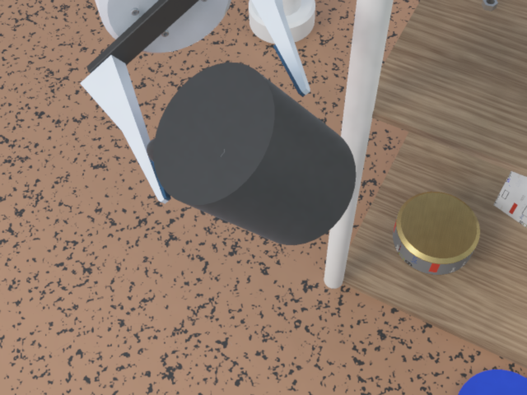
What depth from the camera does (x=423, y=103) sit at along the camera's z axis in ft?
1.47

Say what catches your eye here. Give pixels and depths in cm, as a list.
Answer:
- mug (252,156): 27.8 cm

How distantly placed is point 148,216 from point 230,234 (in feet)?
0.31

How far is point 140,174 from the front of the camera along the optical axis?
0.77 m

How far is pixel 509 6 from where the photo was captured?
49.2 centimetres

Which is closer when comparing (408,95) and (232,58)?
(408,95)

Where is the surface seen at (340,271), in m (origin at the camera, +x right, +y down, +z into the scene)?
(0.076, 0.074, 0.654)

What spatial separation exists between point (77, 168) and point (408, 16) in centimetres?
47.7

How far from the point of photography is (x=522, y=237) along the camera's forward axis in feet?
2.31

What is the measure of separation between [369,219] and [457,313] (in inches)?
5.32

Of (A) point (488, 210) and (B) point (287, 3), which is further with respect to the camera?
(B) point (287, 3)

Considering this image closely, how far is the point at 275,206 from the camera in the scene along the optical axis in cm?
30.1

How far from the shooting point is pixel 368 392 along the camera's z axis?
631 mm

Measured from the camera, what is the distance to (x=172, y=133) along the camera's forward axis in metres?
0.31

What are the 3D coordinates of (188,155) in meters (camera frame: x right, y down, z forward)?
(-0.034, -0.019, 0.299)

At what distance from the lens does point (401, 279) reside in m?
0.68

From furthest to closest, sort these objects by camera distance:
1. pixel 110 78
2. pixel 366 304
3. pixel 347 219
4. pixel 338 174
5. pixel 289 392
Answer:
pixel 366 304, pixel 289 392, pixel 347 219, pixel 110 78, pixel 338 174

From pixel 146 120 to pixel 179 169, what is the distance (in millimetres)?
527
